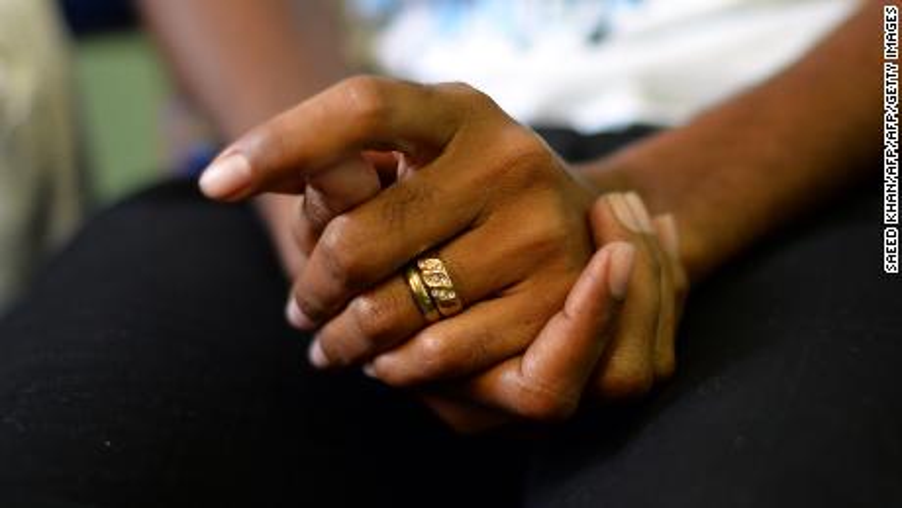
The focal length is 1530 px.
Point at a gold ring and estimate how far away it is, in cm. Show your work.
Pixel: (440, 285)
Endpoints: (424, 257), (453, 314)
Size in the image = sqrt((453 - 424)^2 + (314 - 257)^2) = 64 px
Physical size ≈ 1.9 cm
Distance from the camera = focal length * physical size / size in the image = 1530 * 1.9 / 64 = 45.4 cm
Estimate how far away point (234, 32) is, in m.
0.638
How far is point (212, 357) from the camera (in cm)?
49.5
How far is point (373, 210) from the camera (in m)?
0.441
